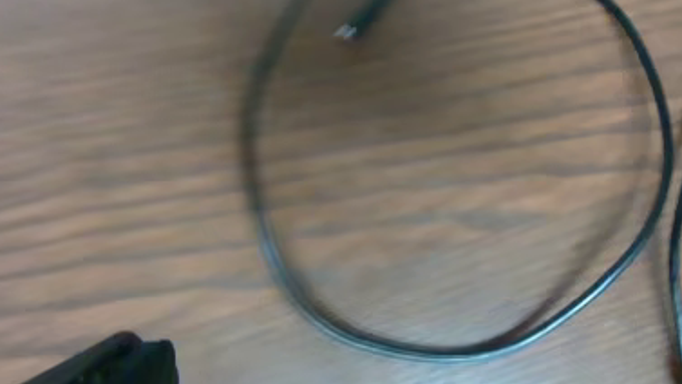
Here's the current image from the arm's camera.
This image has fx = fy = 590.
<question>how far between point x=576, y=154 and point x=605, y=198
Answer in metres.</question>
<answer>~0.023 m</answer>
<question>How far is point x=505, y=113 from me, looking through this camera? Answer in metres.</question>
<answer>~0.259 m</answer>
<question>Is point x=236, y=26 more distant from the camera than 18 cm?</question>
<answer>yep</answer>
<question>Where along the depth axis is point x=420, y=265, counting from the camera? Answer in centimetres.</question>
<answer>~25.4 cm</answer>
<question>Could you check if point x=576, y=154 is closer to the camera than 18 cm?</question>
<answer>nope</answer>
